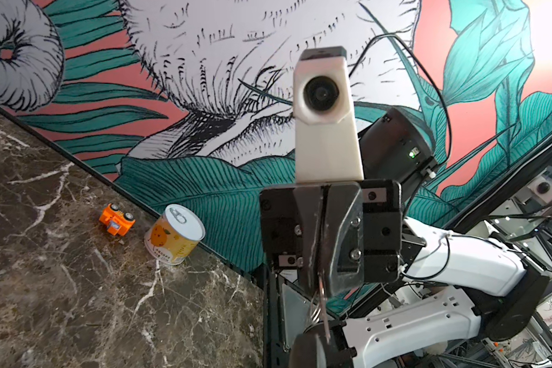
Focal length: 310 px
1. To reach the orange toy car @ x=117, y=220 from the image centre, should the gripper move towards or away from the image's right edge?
away from
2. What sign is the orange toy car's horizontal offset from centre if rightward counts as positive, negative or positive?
negative
